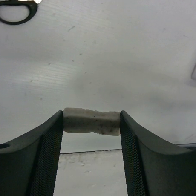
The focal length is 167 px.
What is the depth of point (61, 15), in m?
0.226
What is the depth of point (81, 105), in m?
0.292
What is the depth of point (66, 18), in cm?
23.0
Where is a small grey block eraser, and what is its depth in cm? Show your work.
Position in the image: (91, 120)
Endpoints: (91, 132), (92, 110)
Apparent span = √((92 − 91)² + (132 − 110)²) = 22 px
True span ≈ 1.9 cm
Distance from the camera = focal length × true span / apparent span = 167 × 1.9 / 22 = 14.4 cm
